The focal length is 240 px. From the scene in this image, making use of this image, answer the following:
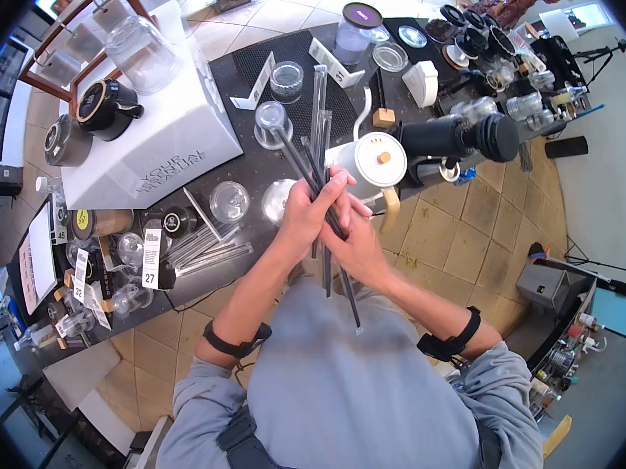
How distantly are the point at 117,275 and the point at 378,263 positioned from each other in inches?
28.26

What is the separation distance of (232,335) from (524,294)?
261.7 centimetres

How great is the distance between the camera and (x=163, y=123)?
0.240 metres

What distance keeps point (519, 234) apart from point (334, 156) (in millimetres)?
2346

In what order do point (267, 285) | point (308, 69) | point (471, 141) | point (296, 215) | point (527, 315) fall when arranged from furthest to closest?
1. point (527, 315)
2. point (308, 69)
3. point (471, 141)
4. point (267, 285)
5. point (296, 215)

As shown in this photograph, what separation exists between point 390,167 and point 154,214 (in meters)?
0.578

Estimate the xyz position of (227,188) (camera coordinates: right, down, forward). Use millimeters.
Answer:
(-206, -110, 548)

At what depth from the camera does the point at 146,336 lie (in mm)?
1356

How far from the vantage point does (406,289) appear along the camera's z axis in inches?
12.40

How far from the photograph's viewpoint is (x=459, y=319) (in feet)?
1.012

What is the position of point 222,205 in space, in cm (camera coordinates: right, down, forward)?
(-22.0, -7.0, 55.6)

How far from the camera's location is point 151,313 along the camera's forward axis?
0.571 m

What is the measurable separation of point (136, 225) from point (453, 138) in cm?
79.5

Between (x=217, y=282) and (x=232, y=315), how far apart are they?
11.94 inches

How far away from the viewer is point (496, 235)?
171.8 centimetres

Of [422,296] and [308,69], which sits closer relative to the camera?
[422,296]

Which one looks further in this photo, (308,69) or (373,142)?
(308,69)

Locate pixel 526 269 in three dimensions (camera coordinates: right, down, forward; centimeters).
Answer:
(219.6, 35.5, 173.0)

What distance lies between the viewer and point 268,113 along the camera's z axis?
17.68 inches

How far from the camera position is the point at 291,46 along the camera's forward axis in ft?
1.790

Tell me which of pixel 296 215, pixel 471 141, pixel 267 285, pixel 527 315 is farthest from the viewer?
pixel 527 315

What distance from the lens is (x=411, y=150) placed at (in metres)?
0.554
